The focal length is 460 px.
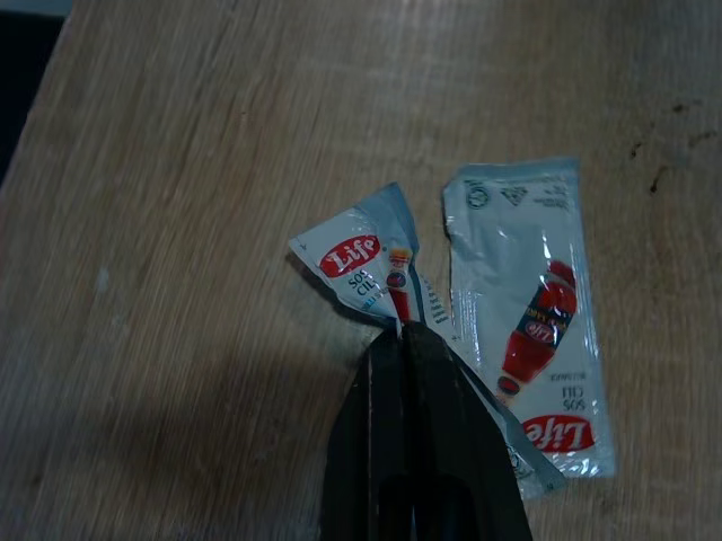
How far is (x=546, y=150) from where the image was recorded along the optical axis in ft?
0.470

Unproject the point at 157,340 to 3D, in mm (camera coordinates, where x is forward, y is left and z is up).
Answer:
(122, 55, -19)

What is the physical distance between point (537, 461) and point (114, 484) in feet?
0.355

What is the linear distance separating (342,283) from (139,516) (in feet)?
0.254

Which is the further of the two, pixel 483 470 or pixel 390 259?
pixel 390 259

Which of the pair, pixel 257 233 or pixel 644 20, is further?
pixel 644 20

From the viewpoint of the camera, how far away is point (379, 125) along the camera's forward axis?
0.465 feet

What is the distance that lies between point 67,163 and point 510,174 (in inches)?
5.22

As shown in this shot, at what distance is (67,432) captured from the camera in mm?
116

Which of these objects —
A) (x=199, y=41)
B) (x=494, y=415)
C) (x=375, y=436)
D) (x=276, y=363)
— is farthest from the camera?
(x=199, y=41)

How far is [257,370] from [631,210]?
12.1cm

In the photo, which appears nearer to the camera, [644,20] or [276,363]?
[276,363]

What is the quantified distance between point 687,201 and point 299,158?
12.1cm

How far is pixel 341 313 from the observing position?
12.7cm

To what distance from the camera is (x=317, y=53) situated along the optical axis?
5.82 inches

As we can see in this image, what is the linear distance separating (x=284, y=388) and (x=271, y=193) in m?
0.056

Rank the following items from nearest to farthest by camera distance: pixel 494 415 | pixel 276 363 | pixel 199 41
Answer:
1. pixel 494 415
2. pixel 276 363
3. pixel 199 41

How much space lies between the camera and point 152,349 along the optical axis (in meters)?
0.121

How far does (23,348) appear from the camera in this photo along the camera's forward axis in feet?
0.390

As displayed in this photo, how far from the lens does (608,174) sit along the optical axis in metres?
0.142

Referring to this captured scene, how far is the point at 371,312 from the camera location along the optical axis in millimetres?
108

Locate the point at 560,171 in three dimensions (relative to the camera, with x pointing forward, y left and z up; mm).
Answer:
(141, -61, 31)

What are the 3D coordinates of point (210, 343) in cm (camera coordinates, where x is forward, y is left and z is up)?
(12.2, 4.1, -1.9)
